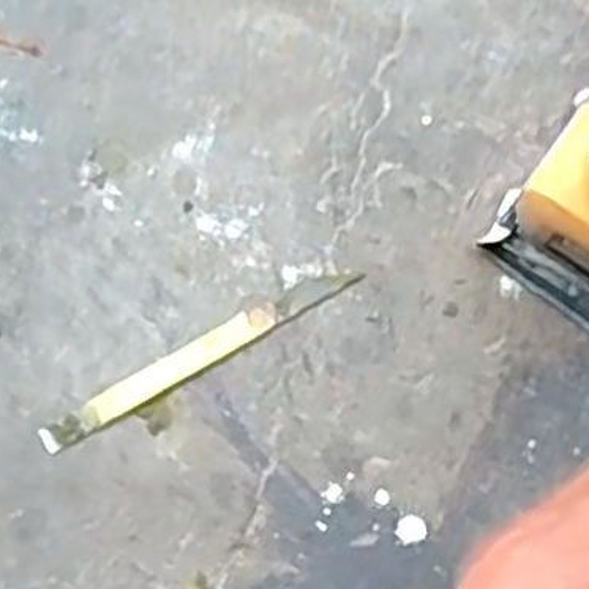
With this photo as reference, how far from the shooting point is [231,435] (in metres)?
0.531

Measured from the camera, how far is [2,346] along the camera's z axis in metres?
0.539

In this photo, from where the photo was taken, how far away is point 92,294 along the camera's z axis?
0.549m

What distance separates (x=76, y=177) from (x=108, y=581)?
0.212 meters

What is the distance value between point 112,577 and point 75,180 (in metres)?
0.208

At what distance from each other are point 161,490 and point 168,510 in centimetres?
1.1

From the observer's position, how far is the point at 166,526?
1.701 ft

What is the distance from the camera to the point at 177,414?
53.3 centimetres

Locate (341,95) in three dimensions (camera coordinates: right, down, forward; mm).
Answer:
(26, -108, 584)

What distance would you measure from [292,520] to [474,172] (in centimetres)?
20.9

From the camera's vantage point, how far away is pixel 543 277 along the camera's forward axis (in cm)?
54.6

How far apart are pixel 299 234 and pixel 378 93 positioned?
0.091 metres

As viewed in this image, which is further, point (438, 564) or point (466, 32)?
point (466, 32)

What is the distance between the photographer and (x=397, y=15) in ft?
1.960

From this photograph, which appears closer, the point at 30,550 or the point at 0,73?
the point at 30,550

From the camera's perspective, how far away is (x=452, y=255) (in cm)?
55.9

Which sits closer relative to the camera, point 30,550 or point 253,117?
point 30,550

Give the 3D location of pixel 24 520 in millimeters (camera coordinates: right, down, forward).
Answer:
(-134, 112, 516)

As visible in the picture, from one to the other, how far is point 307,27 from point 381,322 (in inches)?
6.79

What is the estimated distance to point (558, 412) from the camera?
537 millimetres

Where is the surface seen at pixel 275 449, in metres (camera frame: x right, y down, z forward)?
(-0.010, 0.078, 0.530)
